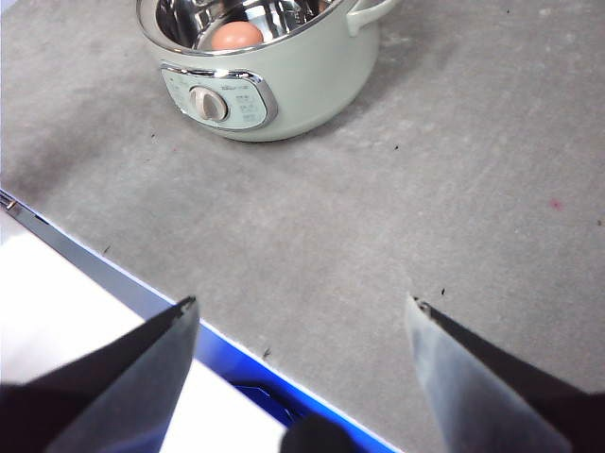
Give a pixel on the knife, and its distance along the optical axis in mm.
This image doesn't seem to have a knife in it.
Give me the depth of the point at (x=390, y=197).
419 millimetres
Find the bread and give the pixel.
No bread in view, so I can't say.
